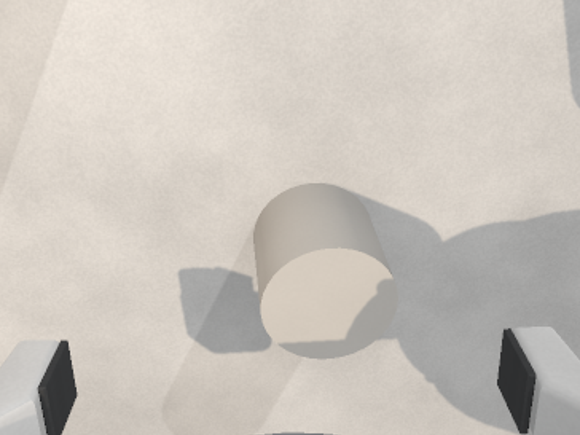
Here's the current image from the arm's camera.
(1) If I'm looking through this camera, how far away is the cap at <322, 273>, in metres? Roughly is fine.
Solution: 0.16 metres
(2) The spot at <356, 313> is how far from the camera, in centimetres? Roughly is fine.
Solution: 16 centimetres
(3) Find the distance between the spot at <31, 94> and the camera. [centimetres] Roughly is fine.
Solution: 16 centimetres
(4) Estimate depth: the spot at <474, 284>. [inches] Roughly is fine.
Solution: 8 inches
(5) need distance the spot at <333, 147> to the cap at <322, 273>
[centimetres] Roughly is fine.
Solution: 4 centimetres
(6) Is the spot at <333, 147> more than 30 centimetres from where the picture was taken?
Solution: no
